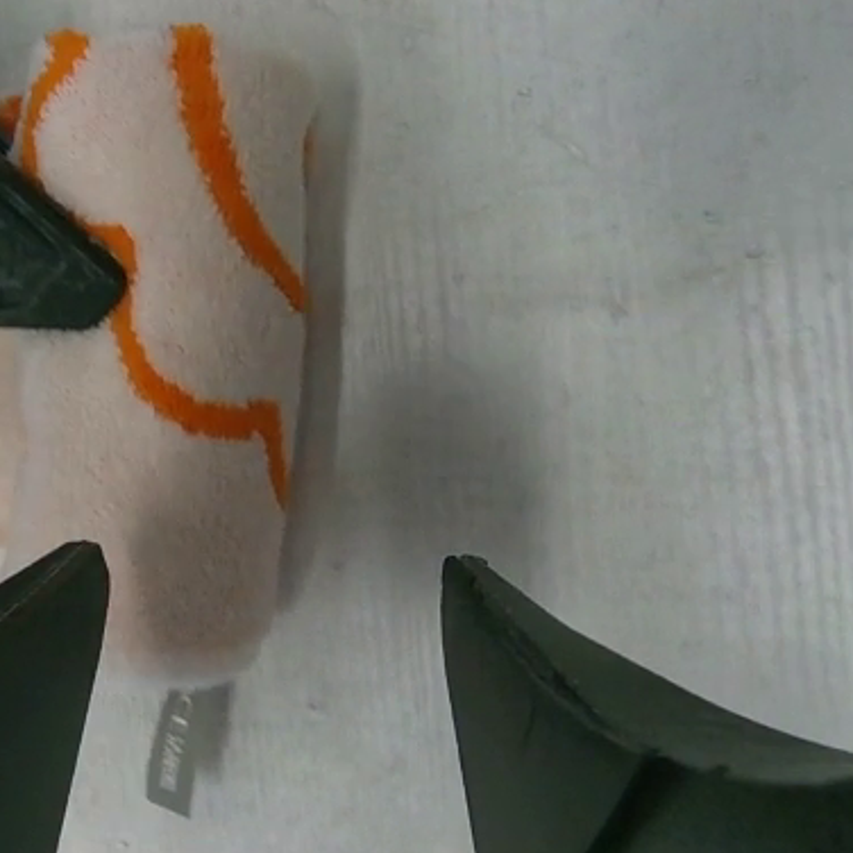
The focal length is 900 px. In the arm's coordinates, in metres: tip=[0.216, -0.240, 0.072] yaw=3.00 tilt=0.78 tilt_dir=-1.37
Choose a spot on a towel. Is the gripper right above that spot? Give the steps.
Towel: at (134, 436)
Where the gripper would land: (365, 503)
Gap right in the image ≈ -0.037 m
Gap up in the image ≈ 0.018 m
Image right, in the arm's axes = (cos(yaw), sin(yaw)) = (cos(3.00), sin(3.00)) = (-0.990, 0.141)
Image up, in the arm's axes = (-sin(yaw), cos(yaw)) = (-0.141, -0.990)
Move = gap right × image right + gap up × image up = -0.037 × (-0.990, 0.141) + 0.018 × (-0.141, -0.990) = (0.034, -0.023) m
New position = tip + move = (0.216, -0.240) + (0.034, -0.023) = (0.250, -0.263) m
Length of the move = √(0.034² + (-0.023)²) = 0.041 m
Lined up (within 0.02 m)? 0.041 ≥ 0.02, so no
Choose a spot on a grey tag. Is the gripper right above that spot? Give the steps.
Grey tag: at (191, 731)
Where the gripper would land: (365, 503)
Gap right in the image ≈ -0.045 m
Gap up in the image ≈ -0.063 m
Image right, in the arm's axes = (cos(yaw), sin(yaw)) = (cos(3.00), sin(3.00)) = (-0.990, 0.141)
Image up, in the arm's axes = (-sin(yaw), cos(yaw)) = (-0.141, -0.990)
Move = gap right × image right + gap up × image up = -0.045 × (-0.990, 0.141) + (-0.063) × (-0.141, -0.990) = (0.053, 0.056) m
New position = tip + move = (0.216, -0.240) + (0.053, 0.056) = (0.269, -0.184) m
Length of the move = √(0.053² + 0.056²) = 0.077 m
Lined up (within 0.02 m)? 0.077 ≥ 0.02, so no
